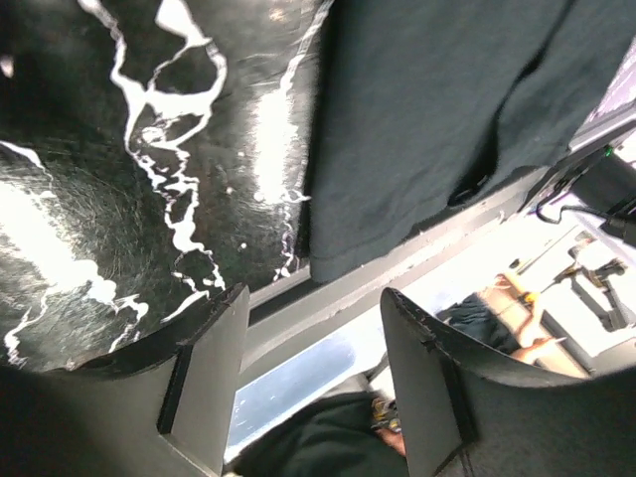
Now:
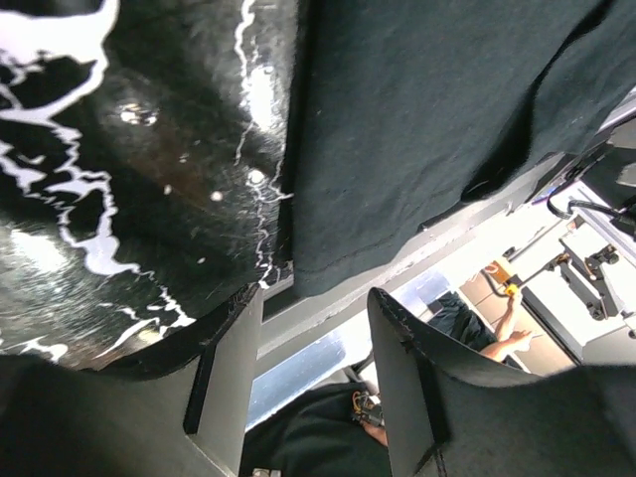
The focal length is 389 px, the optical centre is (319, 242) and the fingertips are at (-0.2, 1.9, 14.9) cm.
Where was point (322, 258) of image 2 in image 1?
[332, 248]
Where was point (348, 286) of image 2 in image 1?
[355, 281]
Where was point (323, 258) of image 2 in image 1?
[333, 248]
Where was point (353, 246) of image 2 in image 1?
[356, 239]
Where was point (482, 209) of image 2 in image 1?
[475, 217]
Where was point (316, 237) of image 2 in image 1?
[327, 229]
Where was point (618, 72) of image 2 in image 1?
[571, 100]
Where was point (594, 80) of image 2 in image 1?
[549, 107]
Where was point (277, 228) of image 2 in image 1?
[298, 223]
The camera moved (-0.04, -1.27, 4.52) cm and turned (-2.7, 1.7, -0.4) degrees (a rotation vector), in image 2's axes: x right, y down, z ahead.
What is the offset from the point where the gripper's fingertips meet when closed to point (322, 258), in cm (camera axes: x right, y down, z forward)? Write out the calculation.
Same point in image 1: (332, 248)
Lens distortion: small
Without the rotation = (332, 248) rotated by (2.7, -1.7, 0.4) degrees = (320, 230)
Parallax in y = 230 − 258 = -28 px
Pixels from centre = 230 − 242 = -12 px
Depth = (focal length × move down − pixels from centre × move ahead) ÷ parallax = (389 × (-1.27) − (-12) × 4.52) ÷ (-28) = (-494.03 − (-54.24)) ÷ (-28) = -439.79 ÷ (-28) = 15.7 cm
Right of the camera = (x − centre x) × depth ÷ focal length = (322 − 319) × 15.7 ÷ 389 = 0.1 cm
Down from the camera = (y − centre y) × depth ÷ focal length = (258 − 242) × 15.7 ÷ 389 = 0.6 cm
From the fingertips = (right, down, depth) − fingertips = (0.1, 0.6, 15.7) − (-0.2, 1.9, 14.9) = (0.3, -1.3, 0.8) cm
Between the fingers? maybe
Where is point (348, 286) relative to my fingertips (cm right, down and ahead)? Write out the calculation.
Same point in image 1: (355, 281)
Lens distortion: small
Without the rotation = (355, 281) rotated by (2.7, -1.7, 0.4) degrees = (343, 263)
Parallax in y = 263 − 286 = -23 px
Pixels from centre = 263 − 242 = 21 px
Depth = (focal length × move down − pixels from centre × move ahead) ÷ parallax = (389 × (-1.27) − 21 × 4.52) ÷ (-23) = (-494.03 − 94.92) ÷ (-23) = -588.95 ÷ (-23) = 25.6 cm
Right of the camera = (x − centre x) × depth ÷ focal length = (348 − 319) × 25.6 ÷ 389 = 1.9 cm
Down from the camera = (y − centre y) × depth ÷ focal length = (286 − 242) × 25.6 ÷ 389 = 2.9 cm
From the fingertips = (right, down, depth) − fingertips = (1.9, 2.9, 25.6) − (-0.2, 1.9, 14.9) = (2.1, 1.0, 10.7) cm
Between the fingers? no
